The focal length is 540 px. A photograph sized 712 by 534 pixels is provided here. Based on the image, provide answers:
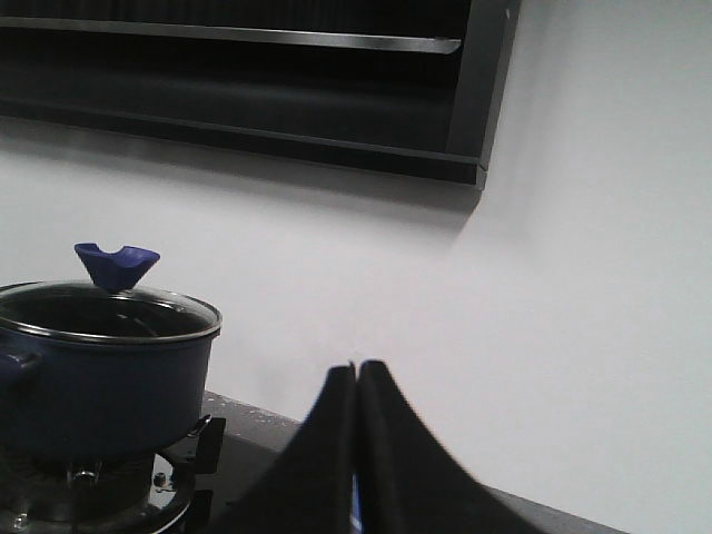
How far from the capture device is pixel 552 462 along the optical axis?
1.856 ft

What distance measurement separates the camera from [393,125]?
1.897 feet

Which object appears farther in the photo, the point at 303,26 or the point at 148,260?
the point at 303,26

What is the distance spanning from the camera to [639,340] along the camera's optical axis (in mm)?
534

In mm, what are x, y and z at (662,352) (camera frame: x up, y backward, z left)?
(-93, -527, -290)

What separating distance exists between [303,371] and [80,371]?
1.132 ft

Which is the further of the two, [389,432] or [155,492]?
[155,492]

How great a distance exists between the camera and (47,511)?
1.225 ft

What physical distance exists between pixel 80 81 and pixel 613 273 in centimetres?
69.3

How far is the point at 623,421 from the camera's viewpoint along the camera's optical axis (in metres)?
0.541

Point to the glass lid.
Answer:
[112, 302]

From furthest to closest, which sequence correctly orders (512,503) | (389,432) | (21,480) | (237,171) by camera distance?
1. (237,171)
2. (512,503)
3. (21,480)
4. (389,432)

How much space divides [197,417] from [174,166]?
394 millimetres

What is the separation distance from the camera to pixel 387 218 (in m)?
0.617

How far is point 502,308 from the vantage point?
1.890 ft

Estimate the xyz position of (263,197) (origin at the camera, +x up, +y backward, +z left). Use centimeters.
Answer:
(7.2, -67.3, 12.0)

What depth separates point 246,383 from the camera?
0.690 meters

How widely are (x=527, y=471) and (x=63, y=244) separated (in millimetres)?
680
